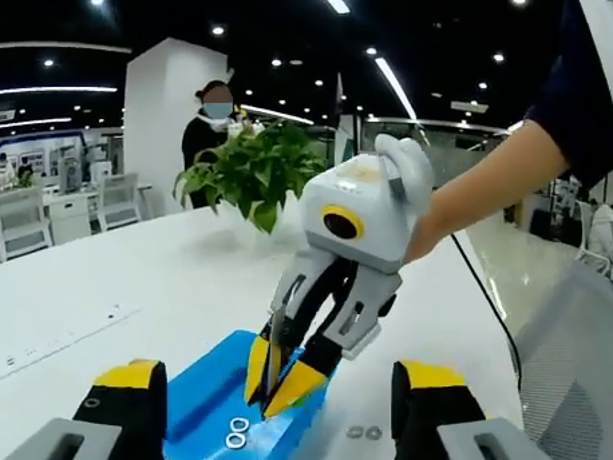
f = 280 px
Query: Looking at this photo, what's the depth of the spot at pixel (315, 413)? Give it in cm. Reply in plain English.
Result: The estimated depth of the spot at pixel (315, 413) from the camera is 24 centimeters.
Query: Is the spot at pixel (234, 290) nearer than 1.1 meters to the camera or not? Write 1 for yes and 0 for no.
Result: 1
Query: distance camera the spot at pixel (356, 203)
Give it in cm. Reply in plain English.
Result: From the viewpoint of this photo, the spot at pixel (356, 203) is 16 centimeters away.
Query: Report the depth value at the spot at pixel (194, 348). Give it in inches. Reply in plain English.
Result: The depth of the spot at pixel (194, 348) is 13 inches.
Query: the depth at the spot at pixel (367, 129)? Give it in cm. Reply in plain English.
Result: The camera sees the spot at pixel (367, 129) at a depth of 560 centimeters.
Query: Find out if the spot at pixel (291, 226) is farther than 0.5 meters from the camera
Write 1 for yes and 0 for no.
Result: 1
